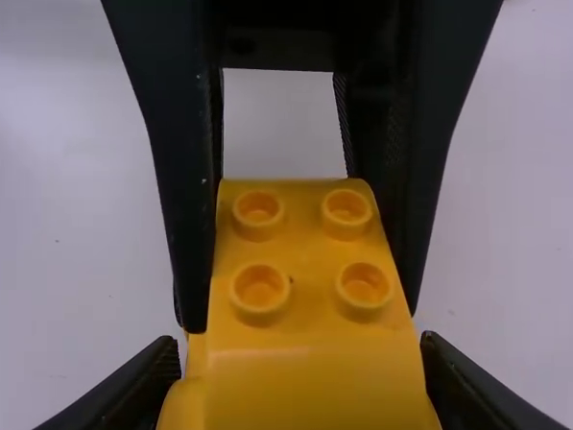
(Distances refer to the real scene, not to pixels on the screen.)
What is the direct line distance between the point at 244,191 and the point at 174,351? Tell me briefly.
They're about 45 millimetres apart.

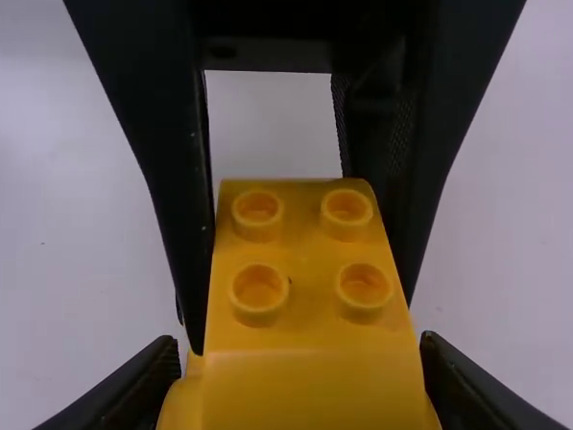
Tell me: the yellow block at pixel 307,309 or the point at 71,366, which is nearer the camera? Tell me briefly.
The yellow block at pixel 307,309 is closest.

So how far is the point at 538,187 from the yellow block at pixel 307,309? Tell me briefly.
152 millimetres

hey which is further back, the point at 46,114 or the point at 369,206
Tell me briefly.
The farther one is the point at 46,114.

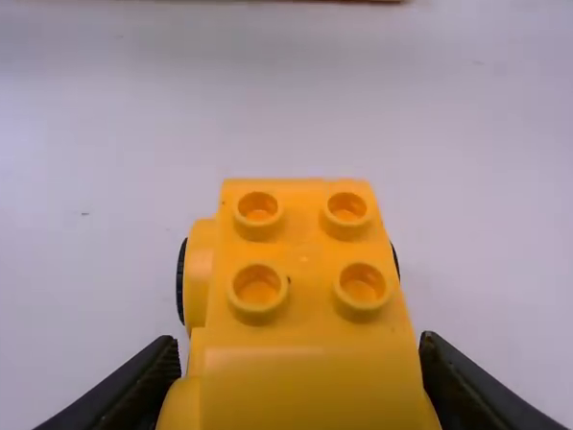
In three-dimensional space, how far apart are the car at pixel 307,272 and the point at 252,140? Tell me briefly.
It's about 143 millimetres.

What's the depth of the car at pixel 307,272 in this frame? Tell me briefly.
That's 69 millimetres.

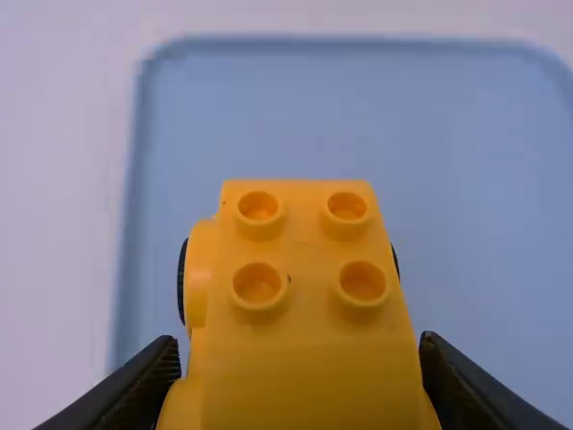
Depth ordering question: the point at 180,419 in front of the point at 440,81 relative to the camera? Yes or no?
Yes

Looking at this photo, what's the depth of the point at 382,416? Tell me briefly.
Maybe 61 millimetres.

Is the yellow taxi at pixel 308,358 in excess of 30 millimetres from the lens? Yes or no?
Yes

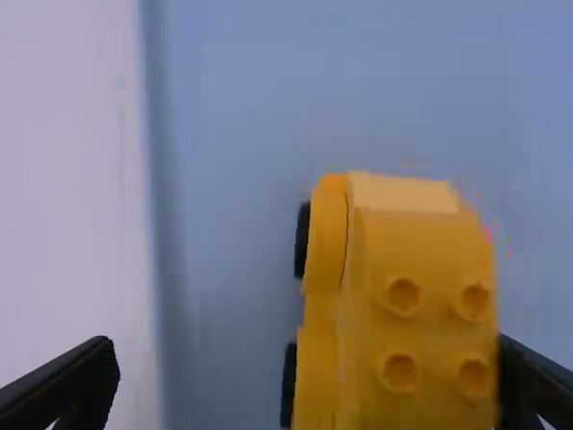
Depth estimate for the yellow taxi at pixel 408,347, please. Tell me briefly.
Depth: 77 millimetres.

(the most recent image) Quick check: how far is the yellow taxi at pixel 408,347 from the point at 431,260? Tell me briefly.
Looks like 19 millimetres.

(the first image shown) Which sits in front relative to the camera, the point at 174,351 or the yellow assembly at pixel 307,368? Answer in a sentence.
It looks like the yellow assembly at pixel 307,368 is nearer.

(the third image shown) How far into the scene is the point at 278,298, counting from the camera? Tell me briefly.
Approximately 63 millimetres.

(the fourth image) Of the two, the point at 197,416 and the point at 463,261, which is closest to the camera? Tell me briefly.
The point at 197,416 is nearer the lens.

